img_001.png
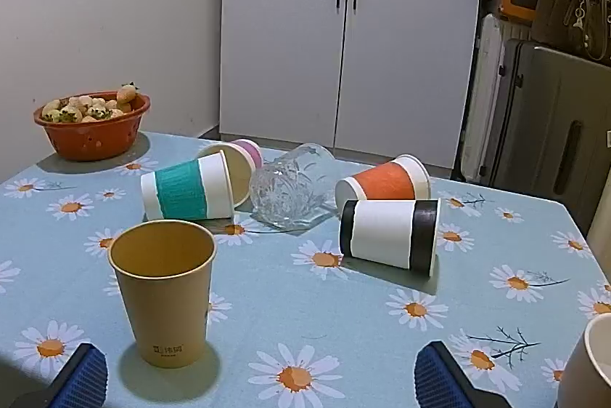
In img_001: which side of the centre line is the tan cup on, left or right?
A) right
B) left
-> B)
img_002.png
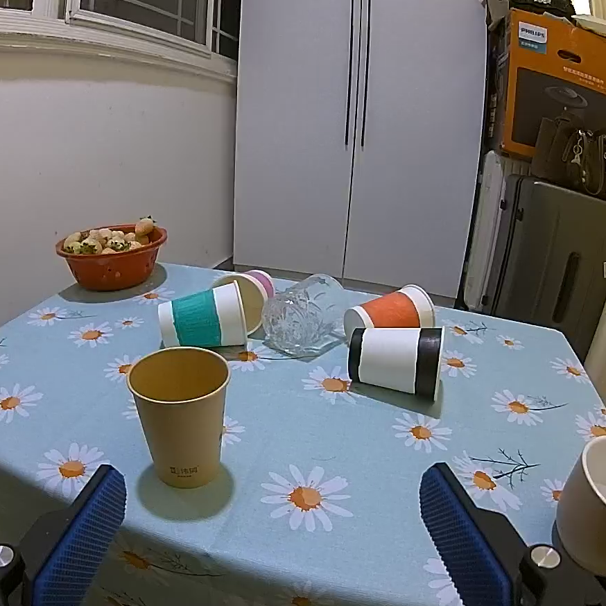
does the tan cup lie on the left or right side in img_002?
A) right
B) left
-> B)
